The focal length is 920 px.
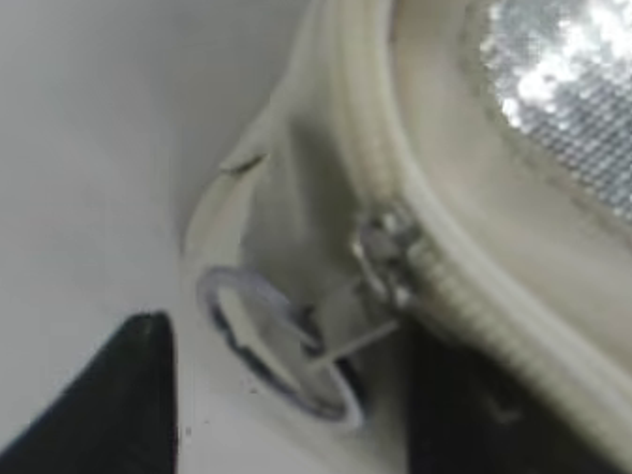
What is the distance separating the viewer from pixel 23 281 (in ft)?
0.72

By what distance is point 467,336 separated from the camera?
0.328 feet

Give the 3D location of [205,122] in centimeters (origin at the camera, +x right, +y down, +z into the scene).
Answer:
(-2.9, -3.0, 23.9)

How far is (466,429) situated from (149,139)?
158 millimetres

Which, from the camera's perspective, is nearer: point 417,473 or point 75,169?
point 417,473

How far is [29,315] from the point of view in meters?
0.22

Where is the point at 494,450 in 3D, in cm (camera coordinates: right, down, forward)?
(1.6, 1.9, 8.8)

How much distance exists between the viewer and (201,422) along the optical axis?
22.5 cm

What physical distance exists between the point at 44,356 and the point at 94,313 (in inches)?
0.59

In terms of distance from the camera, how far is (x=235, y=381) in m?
0.23

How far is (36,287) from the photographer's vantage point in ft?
0.72

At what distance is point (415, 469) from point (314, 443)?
11.5cm

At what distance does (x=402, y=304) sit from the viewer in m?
0.10

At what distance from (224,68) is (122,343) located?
149mm

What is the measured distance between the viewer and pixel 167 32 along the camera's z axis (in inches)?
9.50

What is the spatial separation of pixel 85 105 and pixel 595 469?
0.18 metres

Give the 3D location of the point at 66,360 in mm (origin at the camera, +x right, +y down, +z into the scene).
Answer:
(-58, 29, 219)

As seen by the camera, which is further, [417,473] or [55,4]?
[55,4]

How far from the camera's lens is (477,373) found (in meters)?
0.10

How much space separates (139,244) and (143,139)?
0.089 feet
